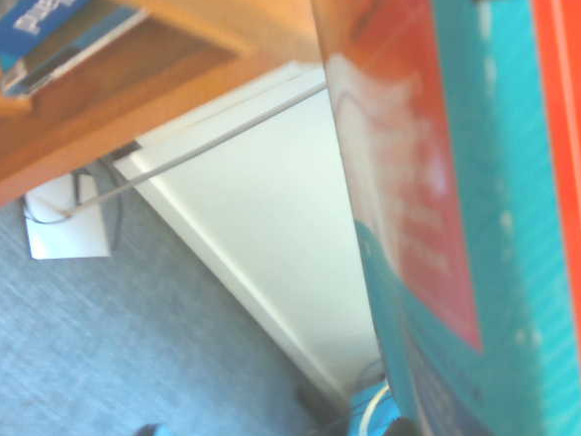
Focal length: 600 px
Input: Taking 400 centimeters as the threshold, is the spot seen at (269, 230) beyond it from the camera?
Output: no
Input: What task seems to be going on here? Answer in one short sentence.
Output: It isn't clear what the task is, but the camera is close to a large red and teal object.
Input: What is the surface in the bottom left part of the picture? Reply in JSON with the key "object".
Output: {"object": "grey floor"}
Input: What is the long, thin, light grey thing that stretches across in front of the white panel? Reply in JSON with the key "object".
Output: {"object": "cable"}
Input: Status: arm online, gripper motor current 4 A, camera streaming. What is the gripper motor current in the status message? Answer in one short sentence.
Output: The gripper motor current is 4 A.
